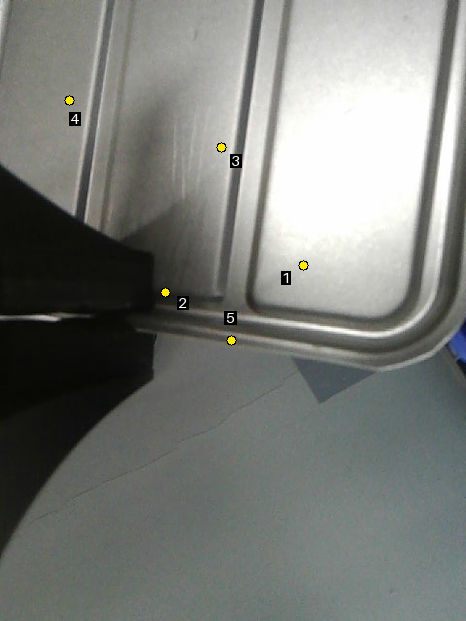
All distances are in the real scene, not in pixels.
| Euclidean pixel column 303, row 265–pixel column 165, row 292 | 1.3 inches |
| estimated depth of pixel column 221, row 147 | 4.6 inches |
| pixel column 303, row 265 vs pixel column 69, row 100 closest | Pixel column 303, row 265 |
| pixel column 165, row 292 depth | 4.6 inches |
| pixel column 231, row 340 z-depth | 4.4 inches |
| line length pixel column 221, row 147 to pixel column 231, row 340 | 1.9 inches |
